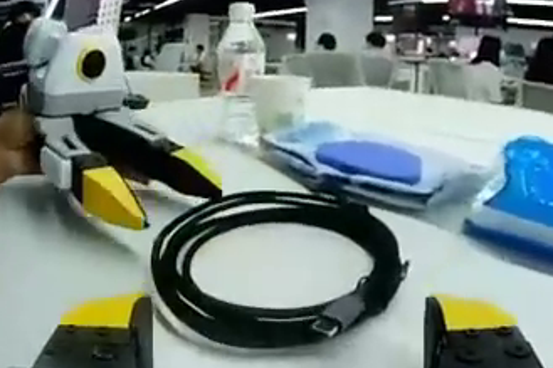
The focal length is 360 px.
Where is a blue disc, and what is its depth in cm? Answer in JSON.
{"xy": [370, 160], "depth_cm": 32.6}
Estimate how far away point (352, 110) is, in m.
0.776
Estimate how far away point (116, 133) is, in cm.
26.0
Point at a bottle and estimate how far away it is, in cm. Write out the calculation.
Pixel: (239, 56)
Endpoints: (217, 73), (263, 73)
Span in pixels = 263 − 217 = 46 px
Real span ≈ 5.9 cm
Distance from the camera = focal length × real span ÷ span in pixels = 360 × 5.9 ÷ 46 = 46.2 cm
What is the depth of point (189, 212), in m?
0.212
